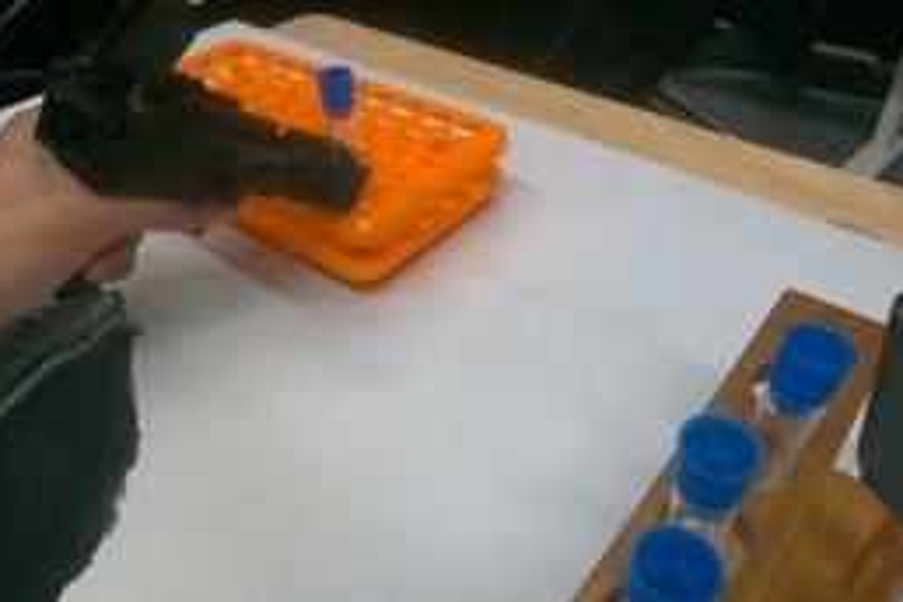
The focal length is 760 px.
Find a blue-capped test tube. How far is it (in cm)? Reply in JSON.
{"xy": [813, 362], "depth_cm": 17.2}
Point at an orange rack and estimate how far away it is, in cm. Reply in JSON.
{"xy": [432, 148], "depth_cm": 41.9}
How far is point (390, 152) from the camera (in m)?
0.419
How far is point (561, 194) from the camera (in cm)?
45.8
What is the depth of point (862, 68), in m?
2.003
